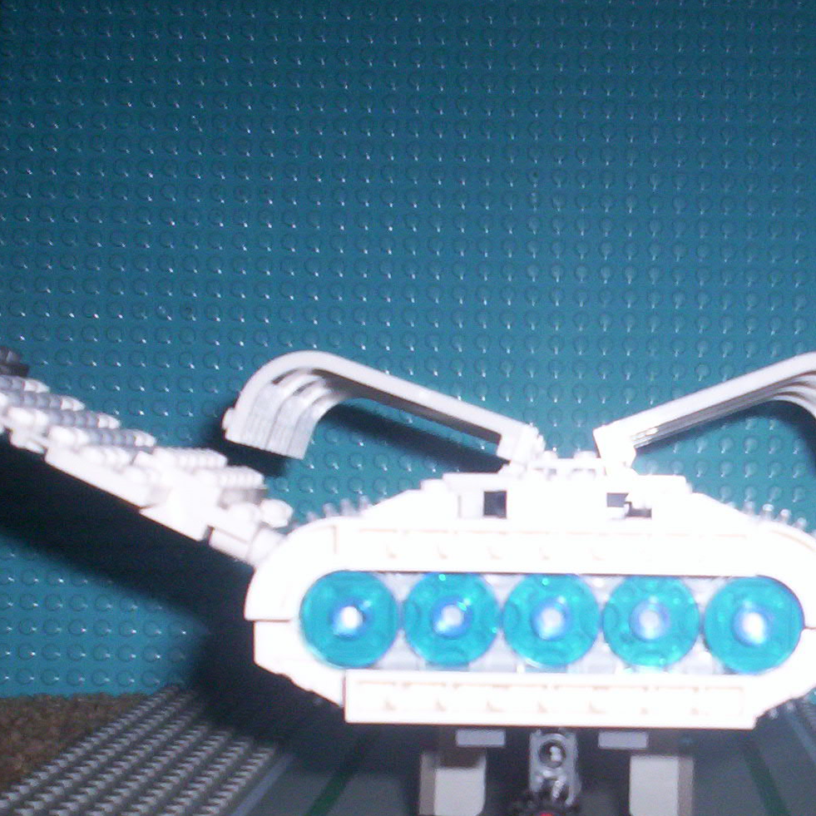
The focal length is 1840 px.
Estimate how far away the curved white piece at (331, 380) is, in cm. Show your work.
Edge pixels: (222, 425), (538, 431)
Physical size ≈ 6.8 cm
Size in the image = √((538 - 222)² + (431 - 425)²) = 316 px
Depth = focal length · physical size / size in the image = 1840 · 6.8 / 316 = 39.6 cm
